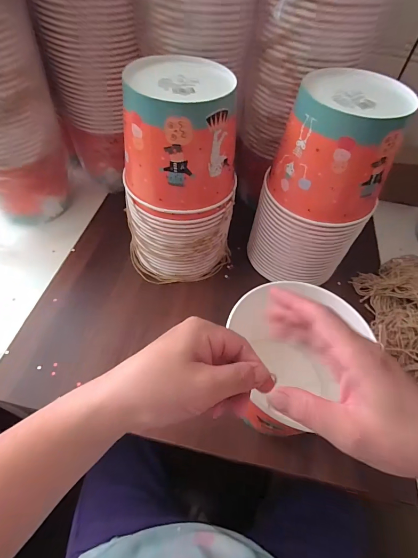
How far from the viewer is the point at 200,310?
20.05 inches

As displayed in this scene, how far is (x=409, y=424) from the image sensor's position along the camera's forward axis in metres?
0.178

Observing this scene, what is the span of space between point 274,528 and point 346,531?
0.428ft

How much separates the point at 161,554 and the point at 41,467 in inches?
12.72

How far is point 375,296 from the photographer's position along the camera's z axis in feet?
1.717

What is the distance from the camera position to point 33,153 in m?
0.484

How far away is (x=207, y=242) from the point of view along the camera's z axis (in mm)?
468

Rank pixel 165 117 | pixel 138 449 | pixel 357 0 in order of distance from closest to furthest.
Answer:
pixel 165 117, pixel 357 0, pixel 138 449

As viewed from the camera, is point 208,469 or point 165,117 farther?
point 208,469

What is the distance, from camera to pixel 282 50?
40.9 cm

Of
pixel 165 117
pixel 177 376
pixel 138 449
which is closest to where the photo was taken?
pixel 177 376

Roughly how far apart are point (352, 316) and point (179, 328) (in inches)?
8.72

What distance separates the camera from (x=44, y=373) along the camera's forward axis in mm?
418

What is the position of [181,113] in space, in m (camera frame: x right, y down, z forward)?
(-0.030, -0.174, 0.322)

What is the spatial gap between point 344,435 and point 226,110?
0.333 meters

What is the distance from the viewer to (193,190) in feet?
1.293

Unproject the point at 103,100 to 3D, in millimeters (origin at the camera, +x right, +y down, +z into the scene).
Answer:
(-178, -301, 514)

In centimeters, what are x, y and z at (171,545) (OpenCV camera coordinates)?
(-5.3, 37.6, 43.1)

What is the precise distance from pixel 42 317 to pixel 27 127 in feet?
0.940

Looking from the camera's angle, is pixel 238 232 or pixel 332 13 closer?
pixel 332 13

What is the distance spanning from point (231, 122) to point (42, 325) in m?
0.392

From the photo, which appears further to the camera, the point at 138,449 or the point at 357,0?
the point at 138,449

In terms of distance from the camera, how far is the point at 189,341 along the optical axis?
0.710 ft
